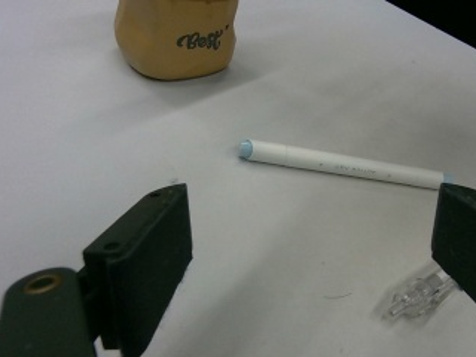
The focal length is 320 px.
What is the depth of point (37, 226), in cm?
13.8
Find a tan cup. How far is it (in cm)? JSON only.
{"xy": [176, 40], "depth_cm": 20.6}
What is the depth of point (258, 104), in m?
0.239
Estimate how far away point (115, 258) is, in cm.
6.1
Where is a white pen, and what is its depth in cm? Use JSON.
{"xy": [262, 152], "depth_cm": 19.2}
